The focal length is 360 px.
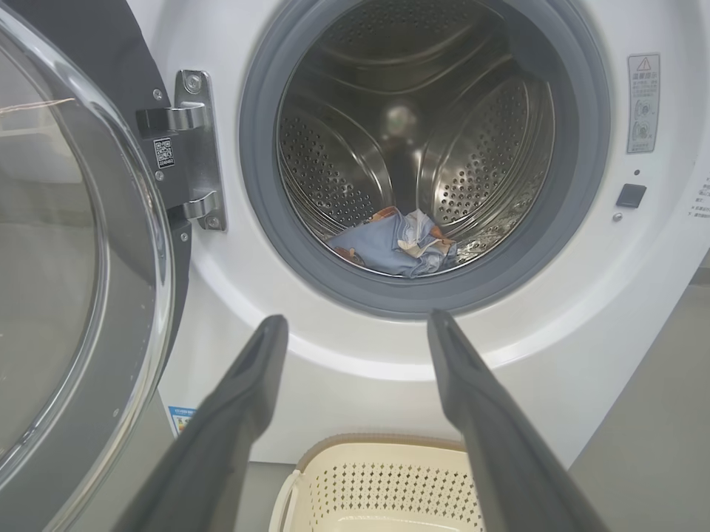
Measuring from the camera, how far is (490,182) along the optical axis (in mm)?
681

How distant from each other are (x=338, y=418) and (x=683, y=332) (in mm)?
1059

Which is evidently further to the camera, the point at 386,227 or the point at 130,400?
the point at 386,227

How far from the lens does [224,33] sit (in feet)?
0.98

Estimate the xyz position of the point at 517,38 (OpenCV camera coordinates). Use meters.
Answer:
(0.138, -0.193, 0.304)

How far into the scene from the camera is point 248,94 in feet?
1.04

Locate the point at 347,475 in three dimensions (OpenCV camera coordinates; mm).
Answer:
(-10, 289, 479)

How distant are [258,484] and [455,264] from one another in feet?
1.42

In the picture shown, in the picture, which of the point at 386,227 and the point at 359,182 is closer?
the point at 386,227

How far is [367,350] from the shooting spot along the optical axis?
44.2 centimetres

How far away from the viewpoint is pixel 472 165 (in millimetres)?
670

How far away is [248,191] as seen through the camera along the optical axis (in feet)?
1.17

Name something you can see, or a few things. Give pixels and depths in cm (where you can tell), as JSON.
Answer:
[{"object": "clothes", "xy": [396, 247], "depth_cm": 46.9}, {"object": "open door", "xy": [5, 258]}]

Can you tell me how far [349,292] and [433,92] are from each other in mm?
420

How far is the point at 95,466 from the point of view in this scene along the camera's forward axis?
20.4 cm

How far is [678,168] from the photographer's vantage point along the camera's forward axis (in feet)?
1.02

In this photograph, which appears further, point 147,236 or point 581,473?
point 581,473

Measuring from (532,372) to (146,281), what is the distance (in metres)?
0.42
